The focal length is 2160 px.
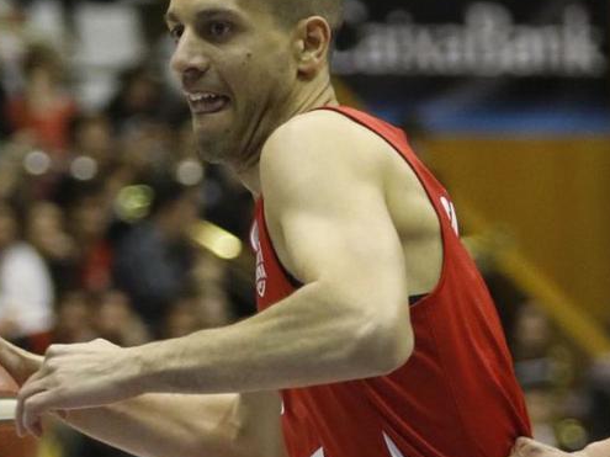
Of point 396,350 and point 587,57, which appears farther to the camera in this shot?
point 587,57

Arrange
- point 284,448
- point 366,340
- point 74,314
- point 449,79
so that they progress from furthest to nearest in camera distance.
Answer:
point 449,79 → point 74,314 → point 284,448 → point 366,340

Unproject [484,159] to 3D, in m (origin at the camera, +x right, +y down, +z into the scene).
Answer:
(1.40, -0.54, 16.78)

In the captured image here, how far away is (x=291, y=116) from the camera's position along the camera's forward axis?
440cm

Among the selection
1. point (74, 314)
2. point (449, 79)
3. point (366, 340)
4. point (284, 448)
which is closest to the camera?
point (366, 340)

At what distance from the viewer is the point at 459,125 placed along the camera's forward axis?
654 inches

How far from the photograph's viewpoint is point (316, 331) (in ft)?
12.1

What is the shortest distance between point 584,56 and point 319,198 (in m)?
13.1

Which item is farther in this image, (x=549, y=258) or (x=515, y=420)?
(x=549, y=258)

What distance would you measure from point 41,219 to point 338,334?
29.2ft

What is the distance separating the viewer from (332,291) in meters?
3.70

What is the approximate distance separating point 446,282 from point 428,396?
0.74ft

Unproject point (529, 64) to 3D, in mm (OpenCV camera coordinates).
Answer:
(1729, -1265, 16632)

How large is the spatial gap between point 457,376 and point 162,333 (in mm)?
7657

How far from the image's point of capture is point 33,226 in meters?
12.4

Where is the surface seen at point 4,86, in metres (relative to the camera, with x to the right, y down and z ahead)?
(-1.89, -0.89, 13.75)

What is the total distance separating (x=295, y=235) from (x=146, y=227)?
28.8ft

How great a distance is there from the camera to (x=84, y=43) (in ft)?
51.1

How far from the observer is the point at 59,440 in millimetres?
10381

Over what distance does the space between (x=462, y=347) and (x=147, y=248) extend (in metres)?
8.37

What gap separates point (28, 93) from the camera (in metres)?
13.7

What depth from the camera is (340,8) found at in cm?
454

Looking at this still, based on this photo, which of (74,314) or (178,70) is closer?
(178,70)
